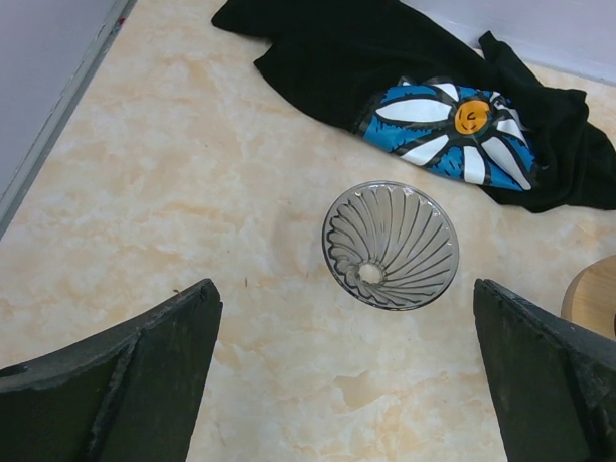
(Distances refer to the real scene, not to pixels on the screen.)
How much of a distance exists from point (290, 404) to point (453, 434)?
0.140 metres

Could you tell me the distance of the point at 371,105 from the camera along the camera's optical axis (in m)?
0.465

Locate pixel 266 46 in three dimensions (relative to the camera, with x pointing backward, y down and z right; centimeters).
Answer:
(-52.7, -22.1, -4.9)

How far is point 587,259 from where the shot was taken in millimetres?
443

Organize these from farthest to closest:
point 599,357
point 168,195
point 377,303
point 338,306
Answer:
1. point 168,195
2. point 338,306
3. point 377,303
4. point 599,357

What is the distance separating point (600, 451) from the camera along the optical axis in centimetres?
7.0

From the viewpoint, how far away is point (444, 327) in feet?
1.298

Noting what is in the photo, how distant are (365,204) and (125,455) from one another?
0.954 ft

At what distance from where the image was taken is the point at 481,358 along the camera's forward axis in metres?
0.386

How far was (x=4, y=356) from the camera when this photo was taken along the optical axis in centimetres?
35.3

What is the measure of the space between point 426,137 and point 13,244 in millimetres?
400

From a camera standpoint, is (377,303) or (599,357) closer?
(599,357)

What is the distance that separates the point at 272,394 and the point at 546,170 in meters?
0.331

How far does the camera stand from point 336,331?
0.385 metres

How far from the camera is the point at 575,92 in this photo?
42.3 cm

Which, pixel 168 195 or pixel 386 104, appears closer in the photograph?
pixel 168 195

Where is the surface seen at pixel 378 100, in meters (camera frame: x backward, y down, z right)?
(-0.468, -0.142, 0.078)

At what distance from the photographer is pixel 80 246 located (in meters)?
0.397

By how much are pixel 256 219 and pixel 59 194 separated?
7.04 inches

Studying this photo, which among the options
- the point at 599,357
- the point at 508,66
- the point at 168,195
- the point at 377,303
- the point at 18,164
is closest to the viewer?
the point at 599,357

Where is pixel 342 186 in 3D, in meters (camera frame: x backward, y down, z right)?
(-0.452, -0.046, 0.037)

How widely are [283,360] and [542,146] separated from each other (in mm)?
321

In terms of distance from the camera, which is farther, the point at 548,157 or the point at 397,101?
the point at 397,101
